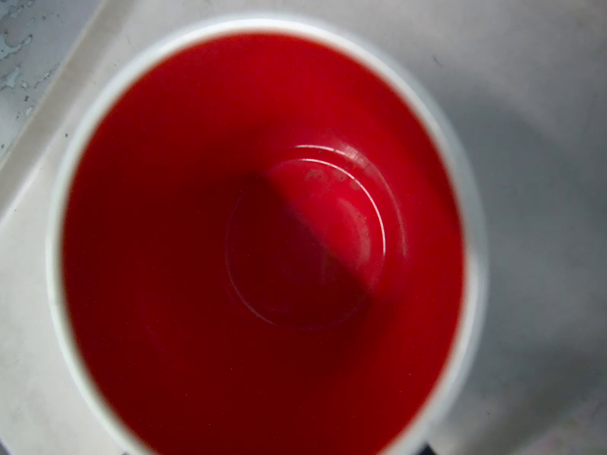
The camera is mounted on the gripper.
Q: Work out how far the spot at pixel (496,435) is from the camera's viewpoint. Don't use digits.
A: four inches
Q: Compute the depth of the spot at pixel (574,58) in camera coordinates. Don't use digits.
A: four inches
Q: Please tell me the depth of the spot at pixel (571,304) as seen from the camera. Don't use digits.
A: four inches
